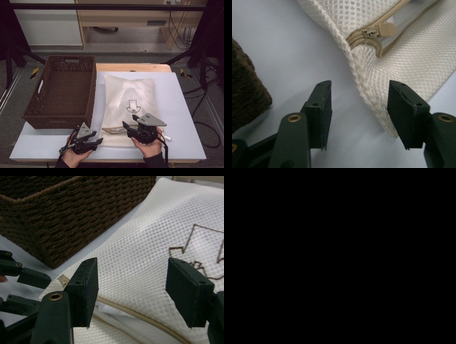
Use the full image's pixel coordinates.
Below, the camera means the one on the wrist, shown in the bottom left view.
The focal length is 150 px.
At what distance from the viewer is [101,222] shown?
0.305 meters

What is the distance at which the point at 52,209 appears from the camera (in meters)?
0.219

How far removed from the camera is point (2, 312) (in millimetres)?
216

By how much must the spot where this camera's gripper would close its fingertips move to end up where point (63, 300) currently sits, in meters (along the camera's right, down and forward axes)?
(-0.035, 0.011, -0.047)

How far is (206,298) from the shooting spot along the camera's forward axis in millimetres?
69

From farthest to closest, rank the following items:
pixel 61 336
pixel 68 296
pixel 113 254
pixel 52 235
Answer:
pixel 52 235 > pixel 113 254 > pixel 68 296 > pixel 61 336

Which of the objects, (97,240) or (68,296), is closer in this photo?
(68,296)

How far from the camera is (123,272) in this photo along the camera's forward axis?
0.191 metres

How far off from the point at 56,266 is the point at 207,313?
0.792 ft

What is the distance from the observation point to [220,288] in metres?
0.136

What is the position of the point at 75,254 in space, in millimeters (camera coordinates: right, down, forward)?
(-67, -11, 288)

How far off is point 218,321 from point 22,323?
82 mm

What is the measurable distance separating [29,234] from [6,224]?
0.265ft

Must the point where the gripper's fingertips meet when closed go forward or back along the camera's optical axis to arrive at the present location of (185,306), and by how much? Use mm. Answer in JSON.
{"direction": "back", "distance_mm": 33}

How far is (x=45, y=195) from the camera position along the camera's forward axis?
0.204 metres

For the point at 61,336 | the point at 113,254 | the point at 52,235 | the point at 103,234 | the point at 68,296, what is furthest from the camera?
the point at 103,234

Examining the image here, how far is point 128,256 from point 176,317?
0.091 metres

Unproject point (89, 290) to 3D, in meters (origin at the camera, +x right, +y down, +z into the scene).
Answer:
(-0.011, 0.016, 0.079)

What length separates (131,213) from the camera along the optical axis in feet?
1.209

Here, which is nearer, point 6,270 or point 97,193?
point 6,270

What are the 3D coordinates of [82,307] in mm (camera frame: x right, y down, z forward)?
(-14, 23, 73)

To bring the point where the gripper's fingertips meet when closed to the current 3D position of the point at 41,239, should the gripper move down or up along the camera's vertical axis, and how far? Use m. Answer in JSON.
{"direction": "up", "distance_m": 0.037}

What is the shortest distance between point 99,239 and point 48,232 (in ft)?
0.345

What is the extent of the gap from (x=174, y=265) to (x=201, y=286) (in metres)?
0.025

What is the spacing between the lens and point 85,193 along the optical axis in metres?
0.248

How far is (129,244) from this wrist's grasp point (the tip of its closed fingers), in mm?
93

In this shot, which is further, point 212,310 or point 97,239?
point 97,239
